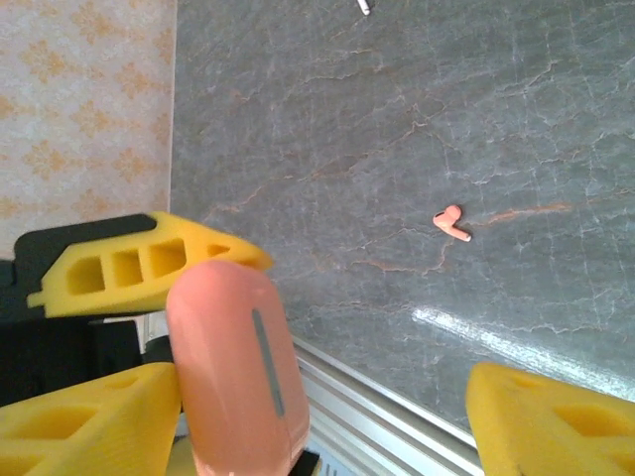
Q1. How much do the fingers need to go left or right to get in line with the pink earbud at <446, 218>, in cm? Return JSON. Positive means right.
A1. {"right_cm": 9.9}

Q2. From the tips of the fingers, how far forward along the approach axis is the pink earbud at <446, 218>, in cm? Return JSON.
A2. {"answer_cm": 21.4}

